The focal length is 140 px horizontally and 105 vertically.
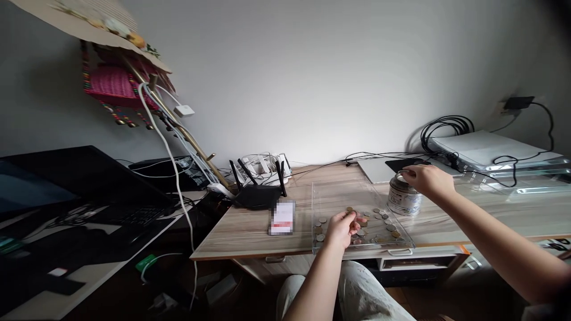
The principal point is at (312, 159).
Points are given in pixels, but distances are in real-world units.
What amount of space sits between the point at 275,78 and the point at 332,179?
3.814ft

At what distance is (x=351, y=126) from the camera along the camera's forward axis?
1.070 meters

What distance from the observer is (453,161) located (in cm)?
64.6

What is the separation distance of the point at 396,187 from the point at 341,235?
230 mm

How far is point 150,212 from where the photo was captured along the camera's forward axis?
2.230ft

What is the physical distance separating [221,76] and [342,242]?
162.1cm

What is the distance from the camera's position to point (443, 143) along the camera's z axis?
0.725 meters

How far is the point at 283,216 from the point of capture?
51.3 cm

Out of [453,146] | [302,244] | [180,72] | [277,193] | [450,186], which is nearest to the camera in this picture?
[450,186]

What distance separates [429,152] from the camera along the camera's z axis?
0.754 meters

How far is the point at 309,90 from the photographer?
43.56 inches

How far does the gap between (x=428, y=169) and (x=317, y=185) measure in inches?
16.68

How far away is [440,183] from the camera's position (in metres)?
0.299

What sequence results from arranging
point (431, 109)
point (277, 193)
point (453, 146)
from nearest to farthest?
point (277, 193)
point (453, 146)
point (431, 109)

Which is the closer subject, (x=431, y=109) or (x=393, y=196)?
(x=393, y=196)

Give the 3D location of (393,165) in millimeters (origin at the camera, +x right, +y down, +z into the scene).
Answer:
(407, 40, 711)

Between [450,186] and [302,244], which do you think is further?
[302,244]

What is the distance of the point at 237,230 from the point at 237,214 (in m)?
0.081

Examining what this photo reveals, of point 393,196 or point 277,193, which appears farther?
point 277,193

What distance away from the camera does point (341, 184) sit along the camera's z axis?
25.04 inches

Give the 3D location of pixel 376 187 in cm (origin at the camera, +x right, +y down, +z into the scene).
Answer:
(26.3, 15.2, 58.2)

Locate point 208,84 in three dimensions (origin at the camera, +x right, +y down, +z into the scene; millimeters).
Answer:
(-870, -831, 1171)

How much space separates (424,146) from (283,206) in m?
0.828
